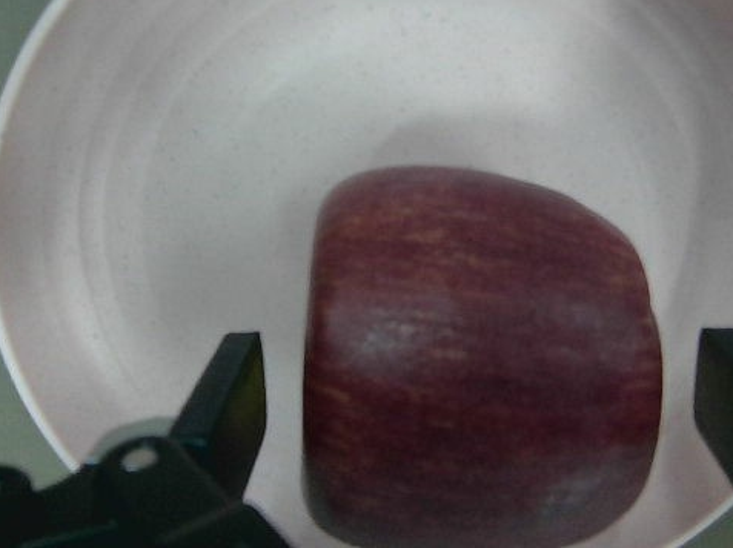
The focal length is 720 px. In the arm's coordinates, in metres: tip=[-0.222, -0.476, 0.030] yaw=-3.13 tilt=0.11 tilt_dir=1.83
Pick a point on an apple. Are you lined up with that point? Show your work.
Apple: pixel (483, 359)
Going straight down, the gripper lands at: (477, 351)
Offset right in the image ≈ -0.003 m
Offset up in the image ≈ 0.024 m
Image right, in the arm's axes = (cos(yaw), sin(yaw)) = (cos(-3.13), sin(-3.13)) = (-1.000, -0.012)
Image up, in the arm's axes = (-sin(yaw), cos(yaw)) = (0.012, -1.000)
Move = offset right × image right + offset up × image up = -0.003 × (-1.000, -0.012) + 0.024 × (0.012, -1.000) = (0.003, -0.024) m
New position = tip + move = (-0.222, -0.476) + (0.003, -0.024) = (-0.219, -0.500) m
Distance to move = √(0.003² + (-0.024)²) = 0.024 m
Lined up (within 0.02 m)? 0.024 ≥ 0.02, so no
